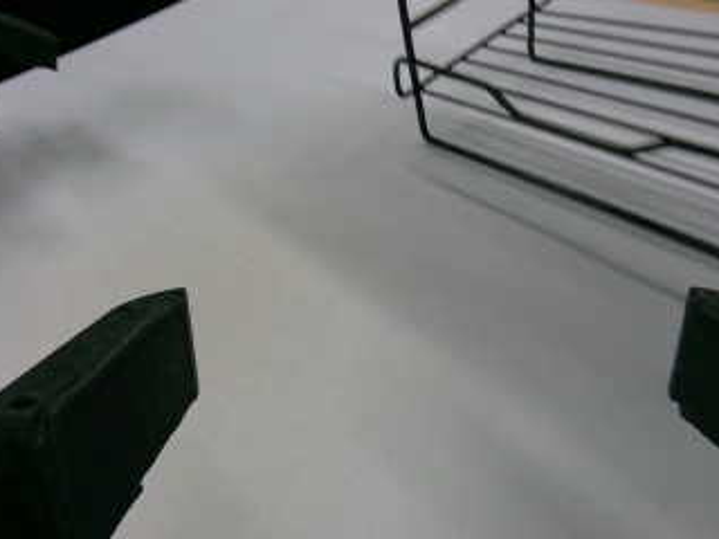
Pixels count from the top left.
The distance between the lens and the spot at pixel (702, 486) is 135 mm.
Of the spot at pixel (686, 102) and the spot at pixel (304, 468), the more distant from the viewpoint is the spot at pixel (686, 102).
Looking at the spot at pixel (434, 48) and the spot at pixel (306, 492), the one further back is the spot at pixel (434, 48).
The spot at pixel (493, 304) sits 195 mm from the camera.
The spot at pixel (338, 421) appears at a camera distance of 176 mm.
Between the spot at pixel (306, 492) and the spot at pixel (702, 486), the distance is 120 mm.
